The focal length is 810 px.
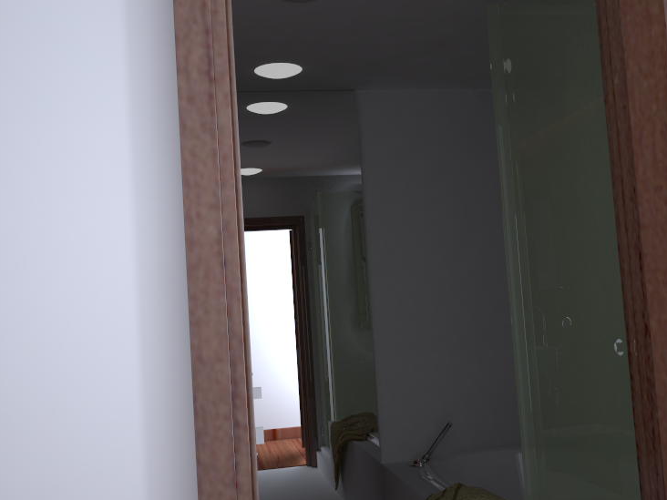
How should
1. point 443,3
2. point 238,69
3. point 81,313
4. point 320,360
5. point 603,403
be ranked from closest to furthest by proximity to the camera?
point 81,313
point 603,403
point 443,3
point 238,69
point 320,360

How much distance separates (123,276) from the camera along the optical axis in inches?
50.0

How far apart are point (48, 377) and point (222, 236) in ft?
1.11

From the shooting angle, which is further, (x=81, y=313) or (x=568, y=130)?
(x=568, y=130)

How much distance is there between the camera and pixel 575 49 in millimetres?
1873

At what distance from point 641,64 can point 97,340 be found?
3.28 feet

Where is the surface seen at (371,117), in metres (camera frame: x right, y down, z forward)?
(0.19, -0.67, 4.11)

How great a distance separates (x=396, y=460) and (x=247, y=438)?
288 cm

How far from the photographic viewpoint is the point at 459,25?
10.6 ft

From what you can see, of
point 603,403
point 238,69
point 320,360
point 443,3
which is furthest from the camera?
point 320,360

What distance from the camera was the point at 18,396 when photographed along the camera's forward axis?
1232 millimetres

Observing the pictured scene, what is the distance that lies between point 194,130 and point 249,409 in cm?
44

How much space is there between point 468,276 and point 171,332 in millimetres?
2998

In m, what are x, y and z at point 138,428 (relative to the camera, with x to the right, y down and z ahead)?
(-0.30, 0.28, 1.25)

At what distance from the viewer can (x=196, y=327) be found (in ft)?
4.04

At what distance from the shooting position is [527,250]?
87.1 inches

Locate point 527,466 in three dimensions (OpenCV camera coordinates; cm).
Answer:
(54, 60, 223)

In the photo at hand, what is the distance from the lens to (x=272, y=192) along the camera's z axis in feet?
13.0

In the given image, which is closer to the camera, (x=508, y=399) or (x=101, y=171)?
(x=101, y=171)

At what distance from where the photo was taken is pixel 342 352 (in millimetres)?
3960

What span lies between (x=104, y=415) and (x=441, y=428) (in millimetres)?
2987

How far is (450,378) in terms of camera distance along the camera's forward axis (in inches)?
160

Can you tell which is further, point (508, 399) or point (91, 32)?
point (508, 399)
